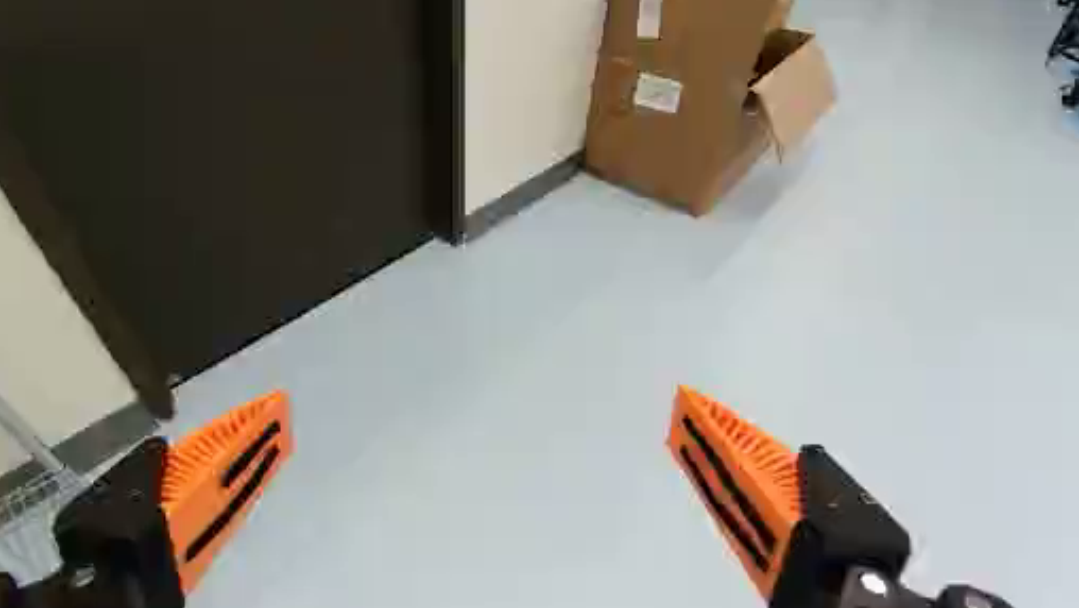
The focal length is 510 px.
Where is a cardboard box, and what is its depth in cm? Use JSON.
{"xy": [708, 83], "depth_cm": 146.6}
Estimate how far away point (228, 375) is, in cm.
121.5
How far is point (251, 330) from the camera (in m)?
1.237
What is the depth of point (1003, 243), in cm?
162.8
